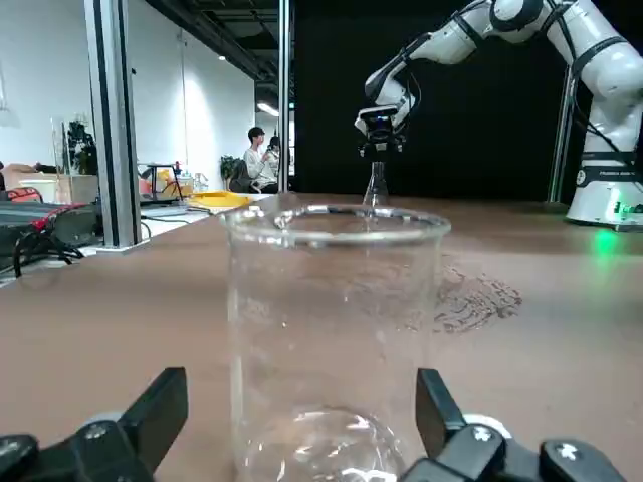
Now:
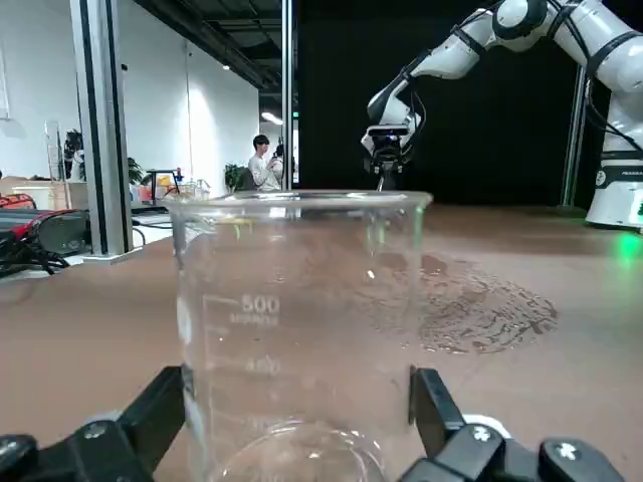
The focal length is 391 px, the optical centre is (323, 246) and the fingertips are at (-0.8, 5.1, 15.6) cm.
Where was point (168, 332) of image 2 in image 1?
[183, 321]
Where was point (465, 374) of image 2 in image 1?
[435, 351]
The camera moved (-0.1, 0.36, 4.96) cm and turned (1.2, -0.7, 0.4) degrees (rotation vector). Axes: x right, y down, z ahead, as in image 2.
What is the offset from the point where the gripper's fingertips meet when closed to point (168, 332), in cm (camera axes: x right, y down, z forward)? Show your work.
Same point in image 1: (183, 321)
Lens distortion: small
Without the rotation = (183, 321) rotated by (-1.2, 0.7, -0.4) degrees = (188, 330)
Disparity in x = 188 − 168 = 20 px
Pixels from centre = 188 − 323 = -135 px
Depth = (focal length × move right − pixels from centre × move ahead) ÷ disparity = (391 × (-0.1) − (-135) × 4.96) ÷ 20 = (-39.1 − (-669.6)) ÷ 20 = 630.5 ÷ 20 = 31.5 cm
Right of the camera = (x − centre x) × depth ÷ focal length = (168 − 323) × 31.5 ÷ 391 = -12.5 cm
Down from the camera = (y − centre y) × depth ÷ focal length = (332 − 246) × 31.5 ÷ 391 = 6.9 cm
Offset = (right, down, depth) − fingertips = (-12.5, 6.9, 31.5) − (-0.8, 5.1, 15.6) = (-11.7, 1.8, 15.9) cm
If I closed now, would that point be between the fingertips? no
